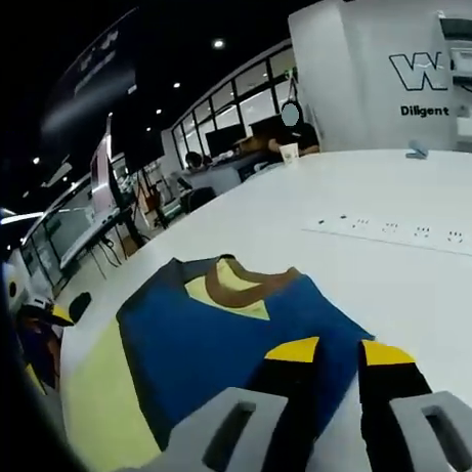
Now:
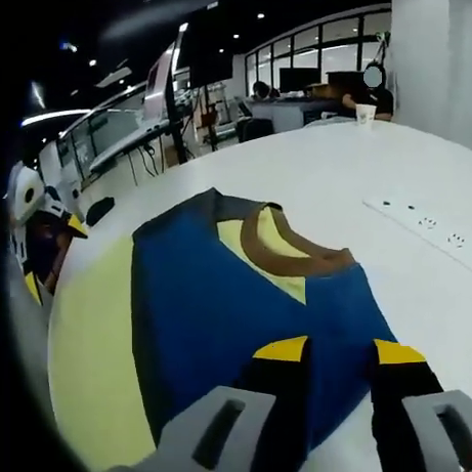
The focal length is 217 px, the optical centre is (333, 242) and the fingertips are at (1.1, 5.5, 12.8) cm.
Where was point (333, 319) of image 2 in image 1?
[292, 321]
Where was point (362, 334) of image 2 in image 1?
[317, 324]
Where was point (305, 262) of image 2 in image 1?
[260, 289]
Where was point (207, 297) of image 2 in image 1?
[190, 343]
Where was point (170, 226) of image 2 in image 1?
[146, 299]
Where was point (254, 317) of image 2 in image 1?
[231, 345]
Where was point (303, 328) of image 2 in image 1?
[269, 337]
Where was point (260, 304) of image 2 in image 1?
[233, 333]
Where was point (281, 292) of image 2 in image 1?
[247, 318]
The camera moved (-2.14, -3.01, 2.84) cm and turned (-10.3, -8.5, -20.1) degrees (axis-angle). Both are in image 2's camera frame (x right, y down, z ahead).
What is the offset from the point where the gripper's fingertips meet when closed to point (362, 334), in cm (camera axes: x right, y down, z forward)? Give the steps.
In image 1: (317, 324)
Lens distortion: small
Corrected for the turn = (317, 324) rotated by (10.3, 8.5, 20.1) degrees = (329, 278)
Disparity in y = 278 - 334 = -56 px
Pixels from centre = 278 - 242 = 36 px
Depth = (focal length * move down - pixels from centre * move ahead) / disparity = (217 * (-3.01) - 36 * 2.84) / (-56) = (-653.17 - 102.24) / (-56) = -755.41 / (-56) = 13.5 cm
Right of the camera: about 2.0 cm
Down from the camera: about 6.2 cm
Offset = (right, down, depth) - fingertips = (2.0, 6.2, 13.5) - (1.1, 5.5, 12.8) = (0.9, 0.7, 0.7) cm
Would the fingertips close on that exact spot? maybe
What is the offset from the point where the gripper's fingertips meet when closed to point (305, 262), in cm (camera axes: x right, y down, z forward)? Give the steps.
In image 1: (260, 289)
Lens distortion: small
Corrected for the turn = (260, 289) rotated by (10.3, 8.5, 20.1) degrees = (290, 228)
Disparity in y = 228 - 262 = -34 px
Pixels from centre = 228 - 242 = -14 px
Depth = (focal length * move down - pixels from centre * move ahead) / disparity = (217 * (-3.01) - (-14) * 2.84) / (-34) = (-653.17 - (-39.76)) / (-34) = -613.41 / (-34) = 18.0 cm
Right of the camera = (x - centre x) * depth / focal length = (305 - 333) * 18.0 / 217 = -2.3 cm
Down from the camera = (y - centre y) * depth / focal length = (262 - 242) * 18.0 / 217 = 1.7 cm
Offset = (right, down, depth) - fingertips = (-2.3, 1.7, 18.0) - (1.1, 5.5, 12.8) = (-3.4, -3.8, 5.2) cm
Would the fingertips close on that exact spot? no
